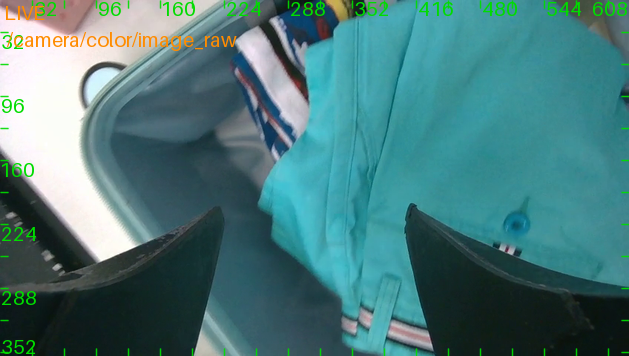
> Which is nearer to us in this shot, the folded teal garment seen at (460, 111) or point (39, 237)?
The folded teal garment seen at (460, 111)
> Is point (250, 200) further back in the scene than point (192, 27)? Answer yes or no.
Yes
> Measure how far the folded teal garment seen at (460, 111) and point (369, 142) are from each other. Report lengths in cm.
5.9 centimeters
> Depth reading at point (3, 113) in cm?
31.0 centimeters
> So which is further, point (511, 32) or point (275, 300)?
Point (275, 300)
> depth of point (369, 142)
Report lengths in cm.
20.4 centimeters
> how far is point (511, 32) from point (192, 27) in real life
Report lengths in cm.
19.7 centimeters
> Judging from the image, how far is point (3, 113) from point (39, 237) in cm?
12.7 centimeters
